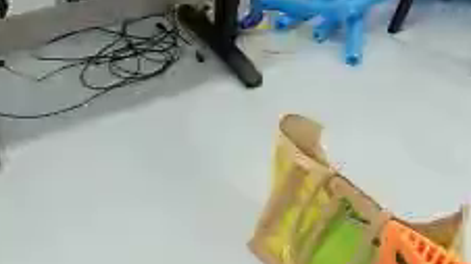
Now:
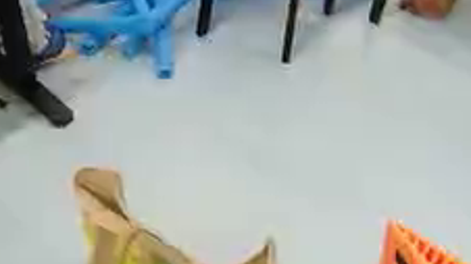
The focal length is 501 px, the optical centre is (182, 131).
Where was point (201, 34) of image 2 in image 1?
[392, 31]
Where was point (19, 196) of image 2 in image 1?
[209, 137]
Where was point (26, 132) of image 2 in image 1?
[218, 86]
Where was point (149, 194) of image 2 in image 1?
hidden
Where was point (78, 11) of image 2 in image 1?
out of view
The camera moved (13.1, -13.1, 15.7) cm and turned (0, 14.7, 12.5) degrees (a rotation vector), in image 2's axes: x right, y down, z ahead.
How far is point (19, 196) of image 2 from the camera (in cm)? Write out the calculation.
Same point in image 1: (209, 137)
Lens distortion: small
Without the rotation = (209, 137) rotated by (0, -14.7, -12.5) degrees = (81, 145)
Shift in x = 81 - 19 = 62 px
Pixels from centre = 81 - 182 = -101 px
Depth = (focal length * move right - pixels from centre * move ahead) / shift = (501 * 13.1 - (-101) * 15.7) / 62 = (6563.1 - (-1585.7)) / 62 = 8148.8 / 62 = 131.4 cm
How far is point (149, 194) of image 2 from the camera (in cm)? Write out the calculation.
Same point in image 1: hidden, so can't triangulate
Estimated depth: about 133.2 cm
